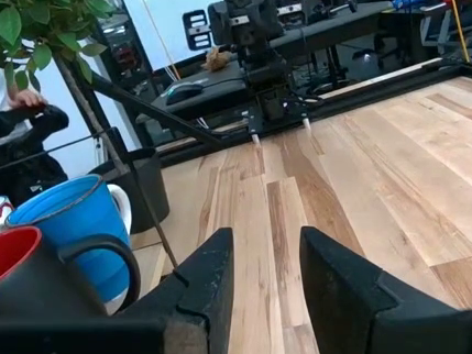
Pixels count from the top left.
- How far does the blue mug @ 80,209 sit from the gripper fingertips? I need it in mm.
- around 228 mm
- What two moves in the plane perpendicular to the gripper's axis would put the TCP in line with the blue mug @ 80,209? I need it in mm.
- 137 mm left / 69 mm down
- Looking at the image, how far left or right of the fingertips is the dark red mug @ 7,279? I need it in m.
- 0.136 m left
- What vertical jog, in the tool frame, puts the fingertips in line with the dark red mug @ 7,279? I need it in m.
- 0.064 m down
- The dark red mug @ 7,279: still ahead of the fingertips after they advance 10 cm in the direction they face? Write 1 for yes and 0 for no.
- 0
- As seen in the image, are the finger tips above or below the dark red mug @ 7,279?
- above
